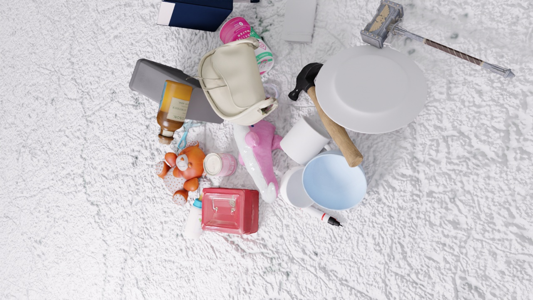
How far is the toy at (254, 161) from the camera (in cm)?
101.3
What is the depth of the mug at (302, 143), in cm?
95.1
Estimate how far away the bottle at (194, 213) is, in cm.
114.1
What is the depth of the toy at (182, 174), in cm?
114.7
